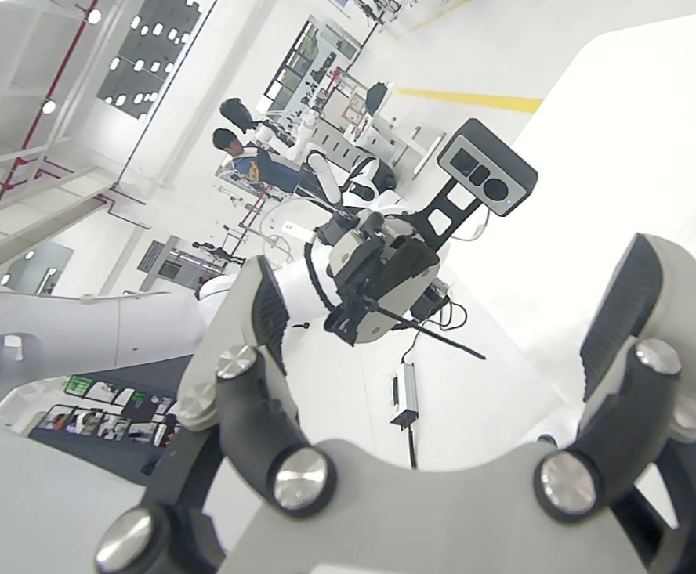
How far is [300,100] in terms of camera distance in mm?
6159

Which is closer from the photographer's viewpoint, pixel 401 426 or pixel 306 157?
pixel 401 426

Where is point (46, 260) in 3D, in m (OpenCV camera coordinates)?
(-4.421, -0.531, 6.722)

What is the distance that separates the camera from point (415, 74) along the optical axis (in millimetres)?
4123

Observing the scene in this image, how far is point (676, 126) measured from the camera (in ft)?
1.183

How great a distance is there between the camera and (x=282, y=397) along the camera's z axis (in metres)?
0.092

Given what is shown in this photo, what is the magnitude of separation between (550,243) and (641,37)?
42.0 centimetres

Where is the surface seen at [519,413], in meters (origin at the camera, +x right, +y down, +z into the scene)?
(0.591, 0.434, 1.165)

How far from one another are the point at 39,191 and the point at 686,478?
27.556 feet

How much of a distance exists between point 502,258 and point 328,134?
308.3cm

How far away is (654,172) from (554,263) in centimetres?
18.8

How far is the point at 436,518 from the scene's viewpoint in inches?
2.30

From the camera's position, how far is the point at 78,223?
6.836m

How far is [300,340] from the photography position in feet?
11.912

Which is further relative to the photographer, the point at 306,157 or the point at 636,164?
the point at 306,157

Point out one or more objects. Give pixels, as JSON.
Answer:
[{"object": "zip tie", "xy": [439, 337]}]

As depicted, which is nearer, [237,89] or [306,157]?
[306,157]

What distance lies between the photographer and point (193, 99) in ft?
21.411
